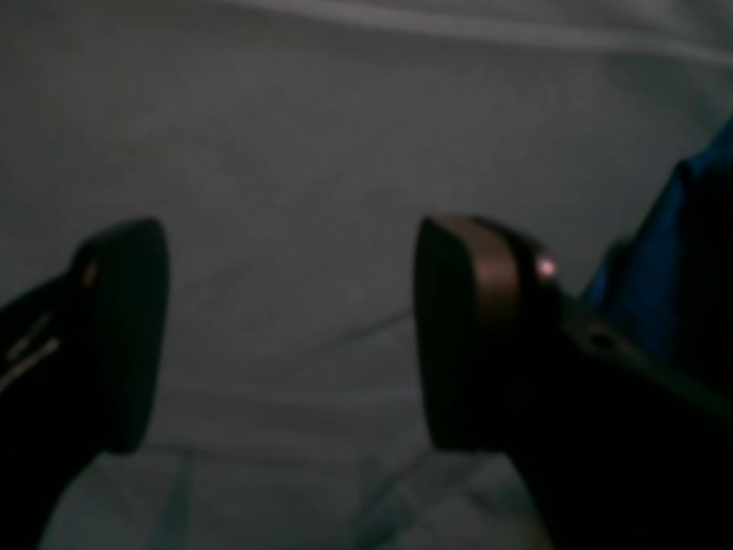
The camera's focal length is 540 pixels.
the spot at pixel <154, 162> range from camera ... 176 mm
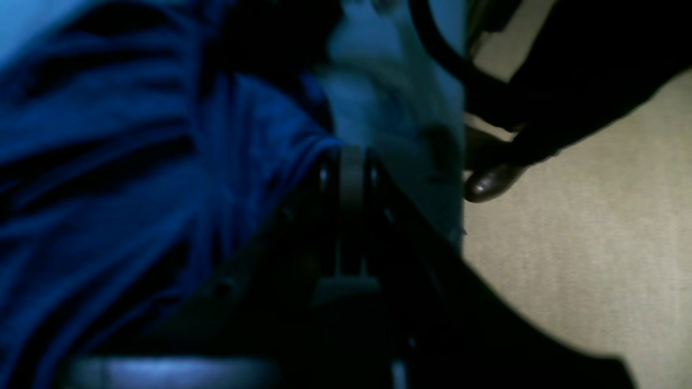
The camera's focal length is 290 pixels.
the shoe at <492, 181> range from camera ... 887 mm
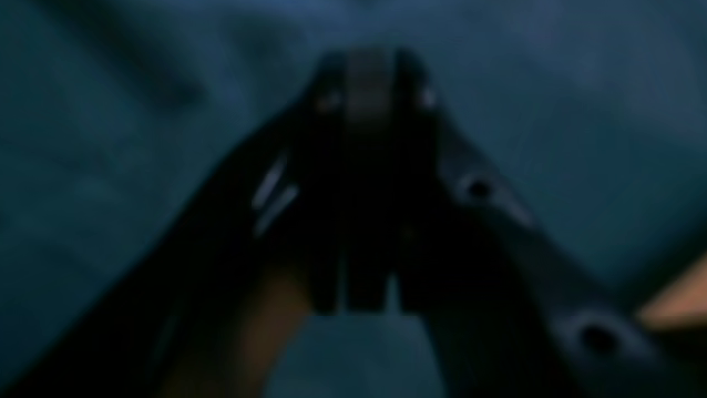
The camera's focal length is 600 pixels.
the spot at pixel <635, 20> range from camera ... 272 mm
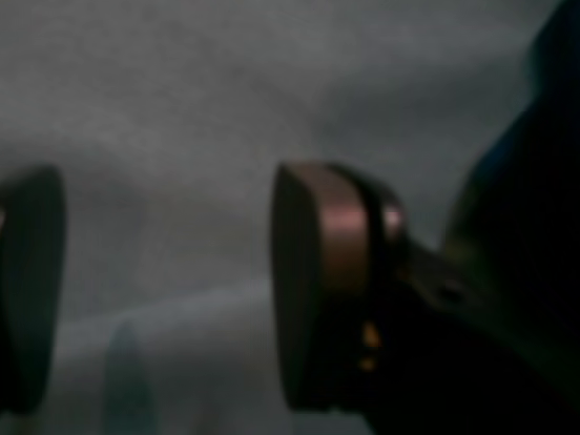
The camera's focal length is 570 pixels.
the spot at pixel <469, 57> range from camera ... 182 mm
